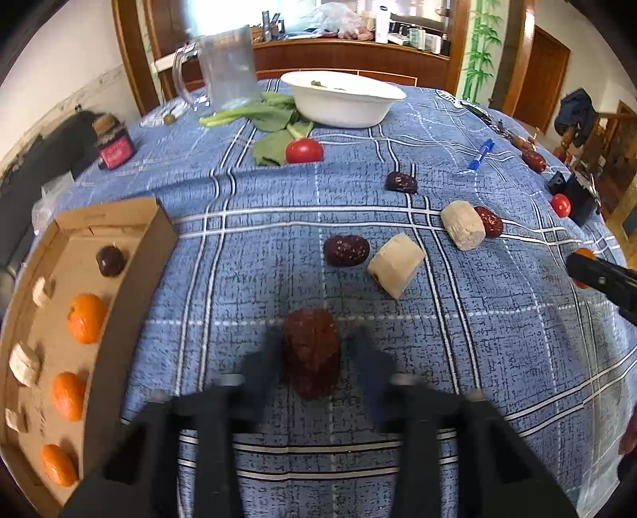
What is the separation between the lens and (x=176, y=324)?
13.0cm

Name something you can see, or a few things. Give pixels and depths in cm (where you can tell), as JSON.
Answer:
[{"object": "white bowl", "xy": [342, 100], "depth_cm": 20.9}, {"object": "brown date", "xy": [311, 353], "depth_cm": 10.3}, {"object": "cardboard tray", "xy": [120, 279]}, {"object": "bench", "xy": [478, 359], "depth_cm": 11.4}]

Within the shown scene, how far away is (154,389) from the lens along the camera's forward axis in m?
0.11

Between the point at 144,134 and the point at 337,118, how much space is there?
35.0 centimetres

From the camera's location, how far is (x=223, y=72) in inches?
9.33

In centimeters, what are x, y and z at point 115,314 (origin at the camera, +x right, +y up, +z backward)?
(-11.2, -2.6, -9.9)

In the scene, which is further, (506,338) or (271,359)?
(506,338)

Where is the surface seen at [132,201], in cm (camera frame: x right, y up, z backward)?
(-13.6, 4.9, -13.7)

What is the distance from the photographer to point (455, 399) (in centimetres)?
6.4

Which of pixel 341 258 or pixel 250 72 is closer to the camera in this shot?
pixel 341 258

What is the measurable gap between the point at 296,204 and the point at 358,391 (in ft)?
0.44

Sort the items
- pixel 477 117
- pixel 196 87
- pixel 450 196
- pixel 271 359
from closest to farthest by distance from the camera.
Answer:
pixel 271 359, pixel 450 196, pixel 477 117, pixel 196 87

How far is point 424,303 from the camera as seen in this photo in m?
0.14

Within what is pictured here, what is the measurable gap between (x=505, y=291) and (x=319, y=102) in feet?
0.81

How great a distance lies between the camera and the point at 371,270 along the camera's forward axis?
0.13 meters

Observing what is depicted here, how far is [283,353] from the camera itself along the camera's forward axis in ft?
0.35

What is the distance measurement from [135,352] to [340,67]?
2.934ft

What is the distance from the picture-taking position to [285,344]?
0.11 metres
